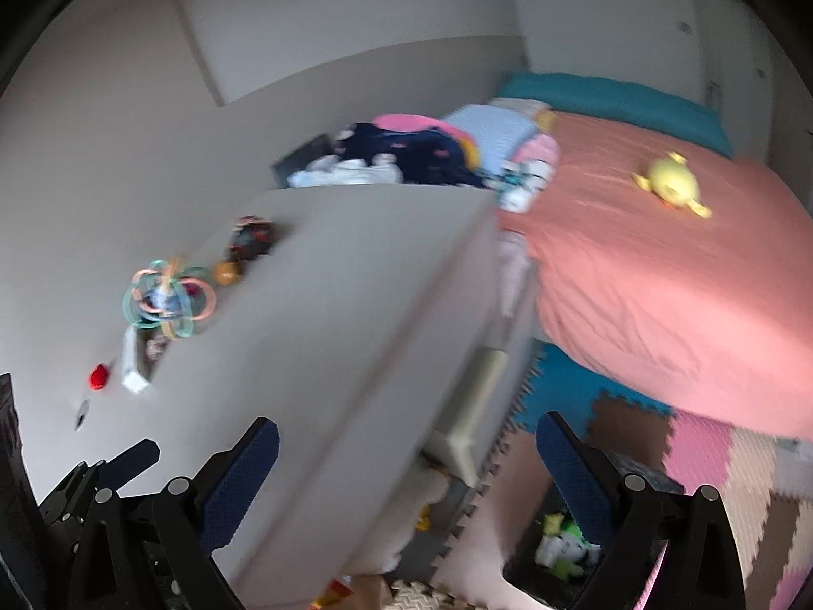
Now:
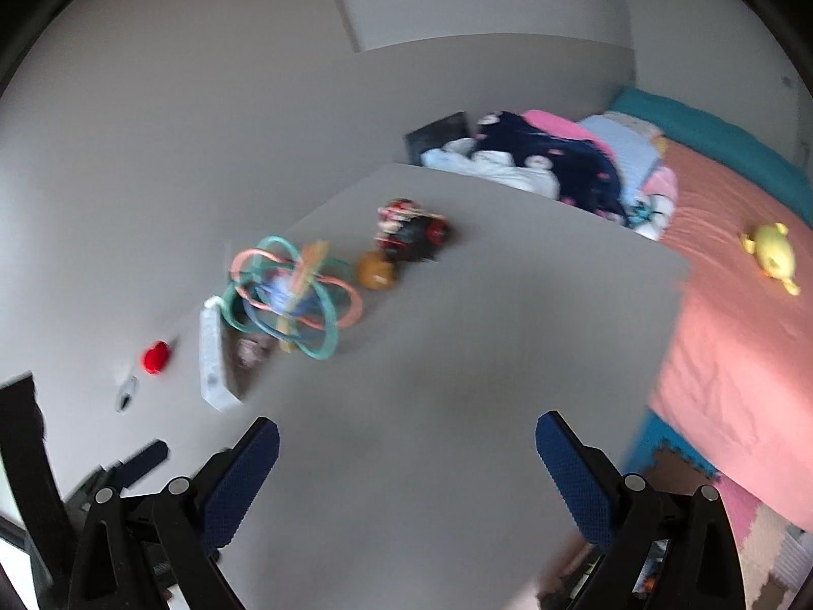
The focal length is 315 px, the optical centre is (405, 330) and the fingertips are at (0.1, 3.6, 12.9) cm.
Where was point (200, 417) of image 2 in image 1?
[131, 408]
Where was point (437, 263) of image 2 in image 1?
[270, 257]
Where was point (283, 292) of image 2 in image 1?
[161, 295]
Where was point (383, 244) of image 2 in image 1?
[231, 250]
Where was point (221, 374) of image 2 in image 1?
[134, 365]
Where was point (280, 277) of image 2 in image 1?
[158, 285]
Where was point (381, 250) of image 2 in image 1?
[227, 254]
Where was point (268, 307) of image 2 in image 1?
[156, 309]
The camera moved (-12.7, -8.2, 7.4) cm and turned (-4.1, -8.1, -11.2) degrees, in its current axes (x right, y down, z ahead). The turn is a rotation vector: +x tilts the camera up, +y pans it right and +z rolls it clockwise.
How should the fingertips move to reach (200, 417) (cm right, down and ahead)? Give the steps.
Same point in image 1: (131, 408)
Lens distortion: too large to triangulate
Depth ≈ 26.2 cm
Right of the camera ≈ -20.9 cm
Down from the camera ≈ 8.8 cm
From the fingertips = (right, down, depth) − fingertips = (-20.9, 8.8, 26.2) − (0.1, 3.6, 12.9) = (-21.0, 5.2, 13.3) cm
If I closed now, would that point be between the fingertips? no
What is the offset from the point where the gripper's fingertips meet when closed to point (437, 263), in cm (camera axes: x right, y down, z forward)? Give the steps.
Same point in image 1: (270, 257)
Lens distortion: too large to triangulate
Depth ≈ 30.7 cm
Right of the camera = (x − centre x) × depth ÷ focal length = (437 − 405) × 30.7 ÷ 315 = 3.1 cm
Down from the camera = (y − centre y) × depth ÷ focal length = (263 − 330) × 30.7 ÷ 315 = -6.5 cm
From the fingertips = (right, down, depth) − fingertips = (3.1, -6.5, 30.7) − (0.1, 3.6, 12.9) = (3.0, -10.1, 17.8) cm
If I closed now, would that point be between the fingertips? no
